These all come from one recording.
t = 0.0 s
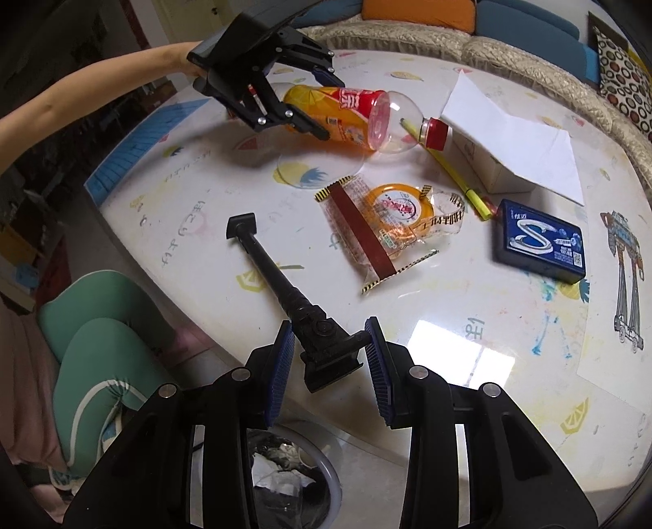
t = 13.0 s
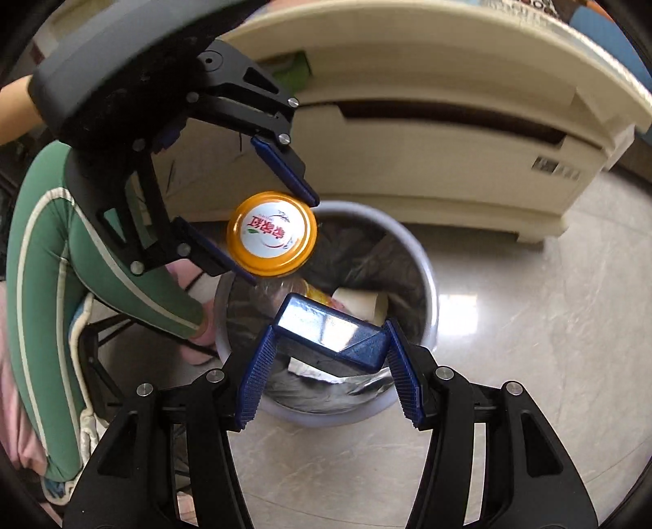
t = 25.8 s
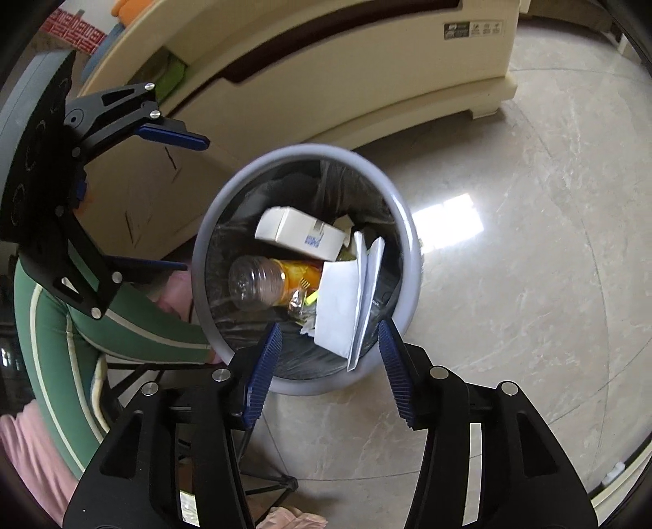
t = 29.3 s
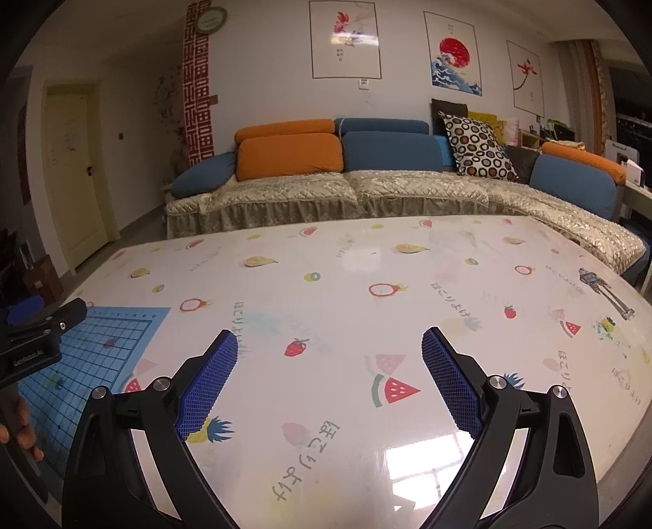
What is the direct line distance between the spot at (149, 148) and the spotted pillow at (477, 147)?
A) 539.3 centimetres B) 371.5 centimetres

B) 371.5 centimetres

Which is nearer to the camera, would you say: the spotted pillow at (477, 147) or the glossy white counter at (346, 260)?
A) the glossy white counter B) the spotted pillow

A) the glossy white counter

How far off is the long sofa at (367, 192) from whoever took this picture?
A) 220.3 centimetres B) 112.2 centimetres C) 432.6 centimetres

B) 112.2 centimetres

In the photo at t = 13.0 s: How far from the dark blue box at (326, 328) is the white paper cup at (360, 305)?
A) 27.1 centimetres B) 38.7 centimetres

A) 27.1 centimetres

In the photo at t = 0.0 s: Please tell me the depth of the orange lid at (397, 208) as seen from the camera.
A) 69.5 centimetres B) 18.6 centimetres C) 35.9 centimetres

B) 18.6 centimetres

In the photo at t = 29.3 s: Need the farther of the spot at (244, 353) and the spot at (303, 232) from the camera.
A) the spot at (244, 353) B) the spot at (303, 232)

B) the spot at (303, 232)

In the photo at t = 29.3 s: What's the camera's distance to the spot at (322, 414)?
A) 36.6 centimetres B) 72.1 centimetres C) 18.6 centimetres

C) 18.6 centimetres

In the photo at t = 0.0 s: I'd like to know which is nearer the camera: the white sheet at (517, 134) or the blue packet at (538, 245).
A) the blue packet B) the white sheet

A) the blue packet

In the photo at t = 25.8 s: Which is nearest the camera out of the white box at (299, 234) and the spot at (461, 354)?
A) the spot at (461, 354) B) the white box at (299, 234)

B) the white box at (299, 234)

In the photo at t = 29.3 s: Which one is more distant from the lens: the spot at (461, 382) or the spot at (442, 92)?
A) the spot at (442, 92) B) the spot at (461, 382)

A) the spot at (442, 92)

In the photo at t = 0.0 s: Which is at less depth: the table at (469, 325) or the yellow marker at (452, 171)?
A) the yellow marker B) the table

B) the table

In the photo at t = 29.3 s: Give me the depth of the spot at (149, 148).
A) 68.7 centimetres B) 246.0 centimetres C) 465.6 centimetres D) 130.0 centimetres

B) 246.0 centimetres

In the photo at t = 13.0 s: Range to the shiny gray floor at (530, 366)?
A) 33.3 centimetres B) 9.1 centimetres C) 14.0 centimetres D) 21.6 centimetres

A) 33.3 centimetres

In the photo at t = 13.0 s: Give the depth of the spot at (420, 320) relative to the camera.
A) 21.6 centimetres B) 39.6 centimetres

A) 21.6 centimetres

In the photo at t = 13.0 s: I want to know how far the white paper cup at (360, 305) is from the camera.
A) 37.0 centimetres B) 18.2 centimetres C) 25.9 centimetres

A) 37.0 centimetres

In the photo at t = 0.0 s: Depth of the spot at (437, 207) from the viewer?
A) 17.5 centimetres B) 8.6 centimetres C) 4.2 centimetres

A) 17.5 centimetres

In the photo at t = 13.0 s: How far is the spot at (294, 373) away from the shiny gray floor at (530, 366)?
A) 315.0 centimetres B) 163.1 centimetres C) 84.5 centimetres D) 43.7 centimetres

D) 43.7 centimetres

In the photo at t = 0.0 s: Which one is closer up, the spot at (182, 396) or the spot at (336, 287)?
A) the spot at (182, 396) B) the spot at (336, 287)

A) the spot at (182, 396)

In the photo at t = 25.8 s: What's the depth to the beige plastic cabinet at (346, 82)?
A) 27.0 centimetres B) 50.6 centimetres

A) 27.0 centimetres

